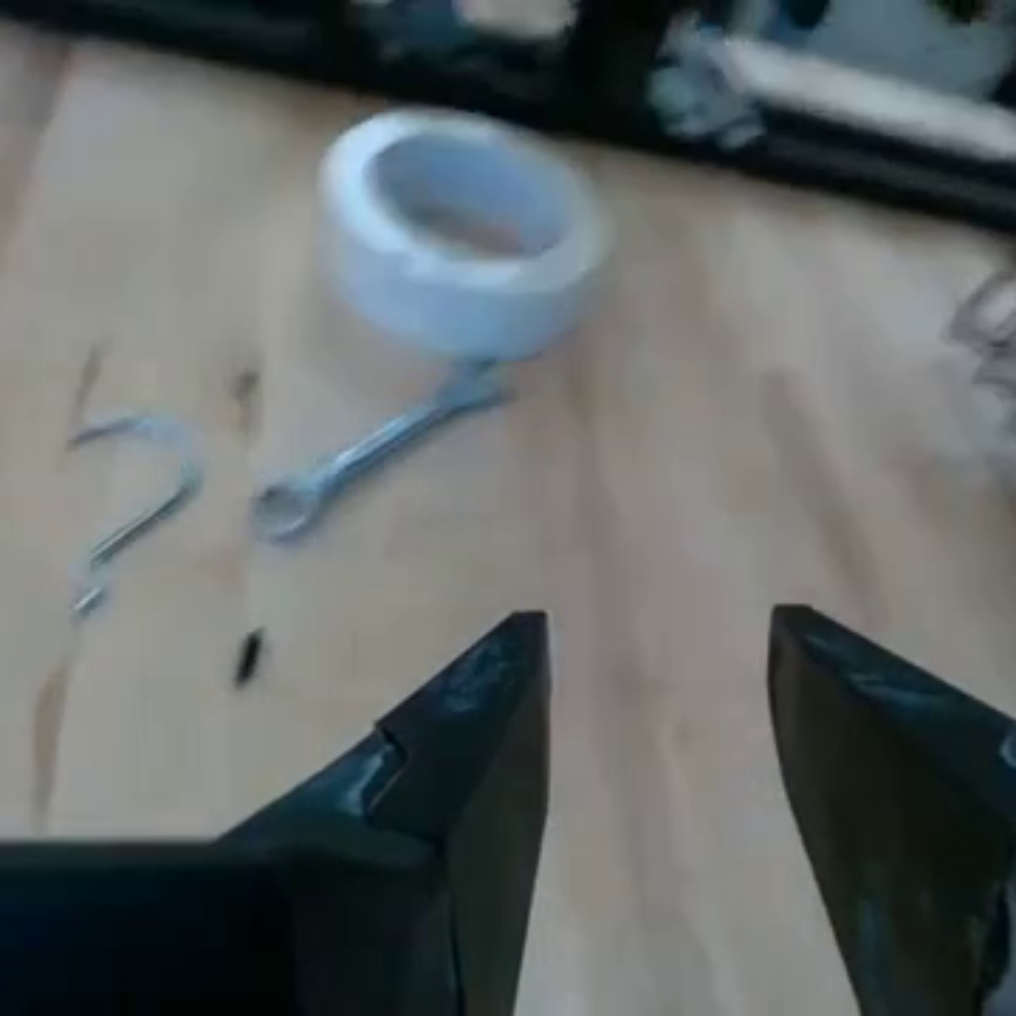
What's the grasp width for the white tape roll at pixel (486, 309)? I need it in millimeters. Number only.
115
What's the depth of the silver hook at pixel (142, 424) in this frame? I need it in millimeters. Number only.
299
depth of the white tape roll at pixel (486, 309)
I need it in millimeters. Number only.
352
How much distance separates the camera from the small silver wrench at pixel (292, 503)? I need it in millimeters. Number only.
299
